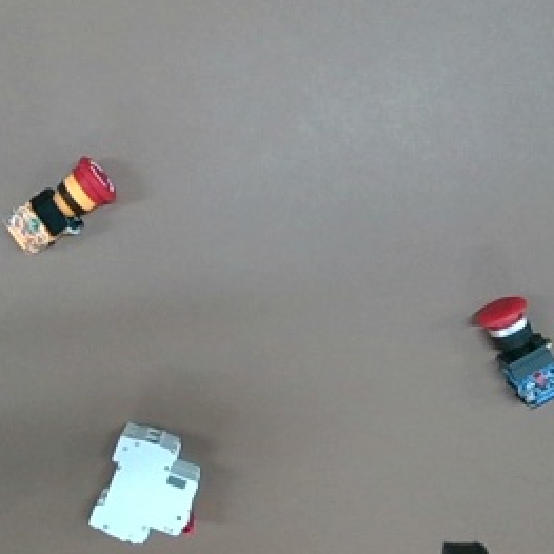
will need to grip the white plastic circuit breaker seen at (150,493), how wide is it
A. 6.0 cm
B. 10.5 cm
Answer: A.
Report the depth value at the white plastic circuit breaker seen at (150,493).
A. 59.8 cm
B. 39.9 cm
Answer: A.
